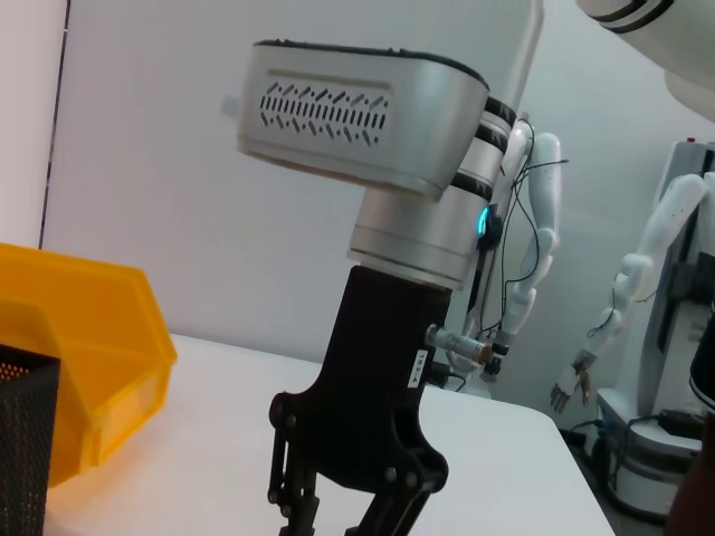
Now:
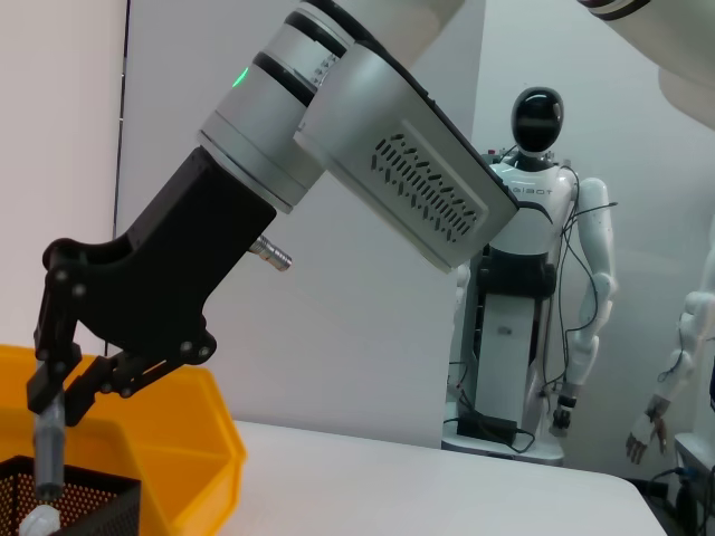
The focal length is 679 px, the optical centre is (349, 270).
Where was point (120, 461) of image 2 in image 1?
[40, 343]
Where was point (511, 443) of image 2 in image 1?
[442, 385]
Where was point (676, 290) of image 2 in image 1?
[613, 252]
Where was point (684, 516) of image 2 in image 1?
[597, 465]
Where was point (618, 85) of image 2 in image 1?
[583, 42]
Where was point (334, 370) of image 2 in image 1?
[274, 290]
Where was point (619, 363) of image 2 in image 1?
[553, 317]
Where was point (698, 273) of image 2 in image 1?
[637, 236]
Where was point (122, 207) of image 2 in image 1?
[62, 102]
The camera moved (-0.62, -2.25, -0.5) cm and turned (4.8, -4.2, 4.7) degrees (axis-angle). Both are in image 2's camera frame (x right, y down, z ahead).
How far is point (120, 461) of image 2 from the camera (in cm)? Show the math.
In image 1: (40, 343)
Lens distortion: small
Without the rotation = (40, 343) rotated by (-4.8, 4.2, -4.7) degrees = (104, 421)
Shift in y = 421 - 461 = -40 px
Pixels from centre = 421 - 270 = 151 px
Depth = (focal length × move down - pixels from centre × move ahead) / shift = (679 × (-2.25) - 151 × (-0.5)) / (-40) = (-1527.75 - (-75.5)) / (-40) = -1452.25 / (-40) = 36.3 cm
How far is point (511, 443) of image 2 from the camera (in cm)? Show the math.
In image 1: (442, 385)
Lens distortion: small
Without the rotation = (442, 385) rotated by (-4.8, 4.2, -4.7) degrees = (507, 436)
Shift in y = 436 - 443 = -7 px, too small to triangulate
Depth by eye ≈ 233.7 cm
